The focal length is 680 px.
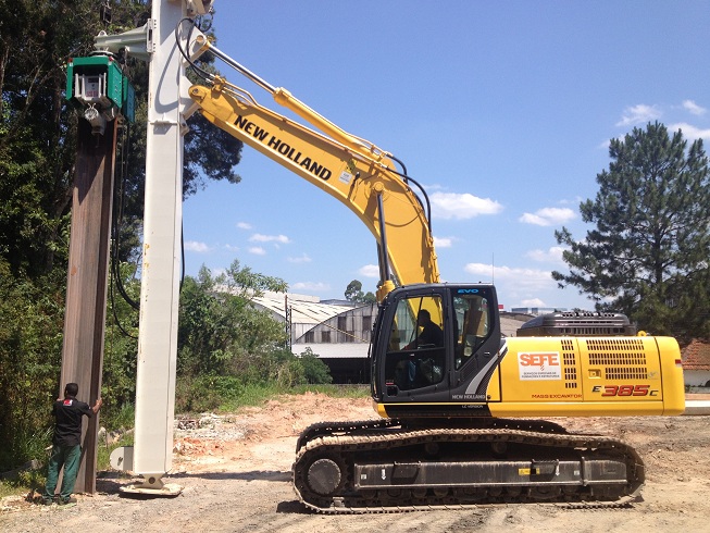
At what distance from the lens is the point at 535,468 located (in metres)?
8.30

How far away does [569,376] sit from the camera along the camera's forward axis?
8242 millimetres

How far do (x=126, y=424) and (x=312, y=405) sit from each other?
7.52m

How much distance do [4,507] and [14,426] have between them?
3.21 m

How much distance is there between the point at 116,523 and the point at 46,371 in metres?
4.96

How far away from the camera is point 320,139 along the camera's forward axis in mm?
9594

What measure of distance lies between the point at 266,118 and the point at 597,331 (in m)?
5.33

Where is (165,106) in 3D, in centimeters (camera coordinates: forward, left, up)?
(927, 258, 218)

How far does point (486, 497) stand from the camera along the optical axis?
8.37m

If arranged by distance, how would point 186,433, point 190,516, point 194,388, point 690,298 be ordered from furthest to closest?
point 690,298 → point 194,388 → point 186,433 → point 190,516

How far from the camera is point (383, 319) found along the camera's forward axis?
845cm

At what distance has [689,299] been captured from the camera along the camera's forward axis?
1131 inches

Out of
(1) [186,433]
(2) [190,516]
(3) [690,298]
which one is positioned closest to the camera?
(2) [190,516]

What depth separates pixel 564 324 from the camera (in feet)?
28.7

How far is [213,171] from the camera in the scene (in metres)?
25.1

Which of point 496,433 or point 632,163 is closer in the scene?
point 496,433

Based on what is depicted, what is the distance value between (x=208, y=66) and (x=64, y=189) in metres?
5.86

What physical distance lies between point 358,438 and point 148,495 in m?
2.80

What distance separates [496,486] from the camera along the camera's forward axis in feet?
27.1

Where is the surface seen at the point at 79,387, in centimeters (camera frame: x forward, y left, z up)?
(884, 357, -158)

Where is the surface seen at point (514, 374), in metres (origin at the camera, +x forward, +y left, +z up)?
(8.23, -1.93, -1.31)

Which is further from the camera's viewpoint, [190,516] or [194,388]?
[194,388]

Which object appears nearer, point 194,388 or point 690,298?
point 194,388
